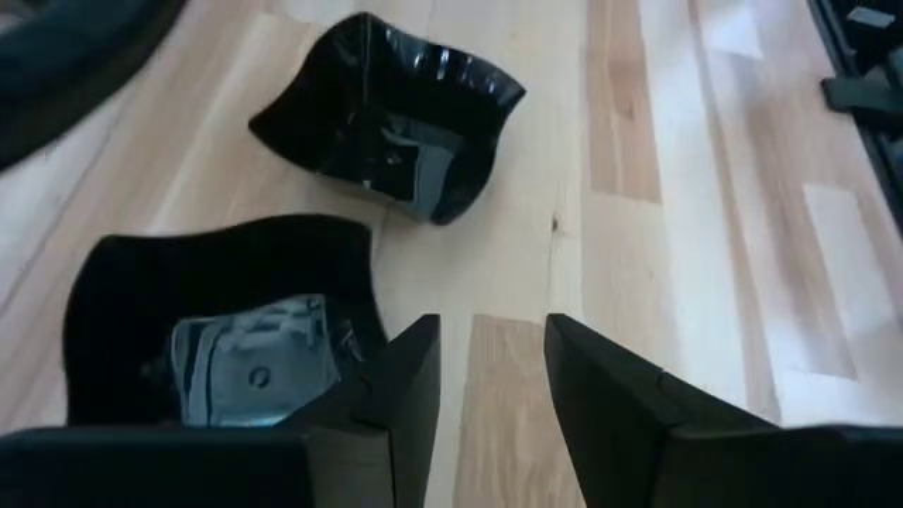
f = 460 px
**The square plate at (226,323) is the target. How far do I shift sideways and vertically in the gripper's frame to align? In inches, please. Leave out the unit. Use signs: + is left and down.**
+3.6, +0.8

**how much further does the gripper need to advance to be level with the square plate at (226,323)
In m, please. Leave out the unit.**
0.047

